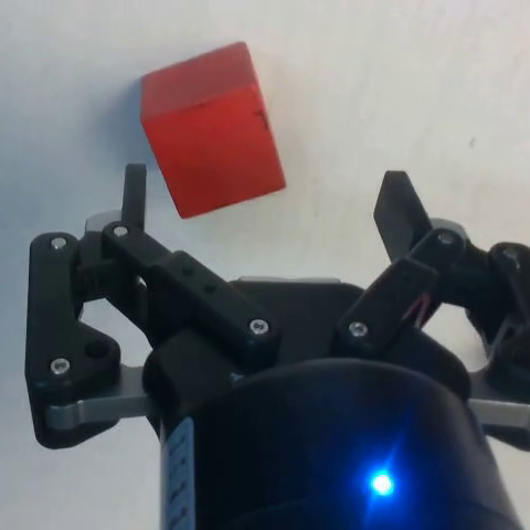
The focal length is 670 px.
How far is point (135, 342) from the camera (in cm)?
40.5
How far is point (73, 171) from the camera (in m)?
0.337
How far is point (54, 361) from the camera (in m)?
0.145
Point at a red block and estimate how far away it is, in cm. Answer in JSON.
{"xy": [204, 116], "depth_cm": 26.5}
